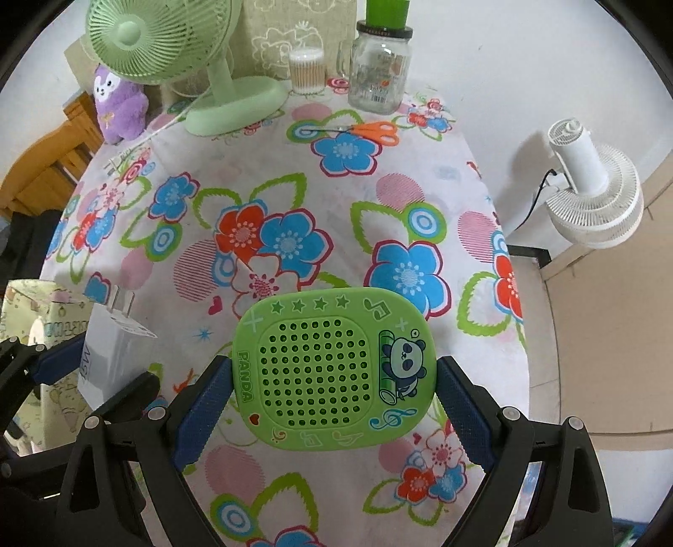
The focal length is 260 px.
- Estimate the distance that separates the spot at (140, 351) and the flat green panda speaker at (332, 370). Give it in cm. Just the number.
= 9.9
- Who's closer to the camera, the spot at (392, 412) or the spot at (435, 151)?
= spot at (392, 412)
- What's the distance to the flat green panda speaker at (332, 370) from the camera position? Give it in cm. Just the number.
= 10.6
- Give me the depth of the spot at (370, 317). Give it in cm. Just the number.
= 11.0
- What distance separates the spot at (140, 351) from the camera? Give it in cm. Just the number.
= 10.2
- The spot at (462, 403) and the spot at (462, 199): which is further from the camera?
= spot at (462, 199)
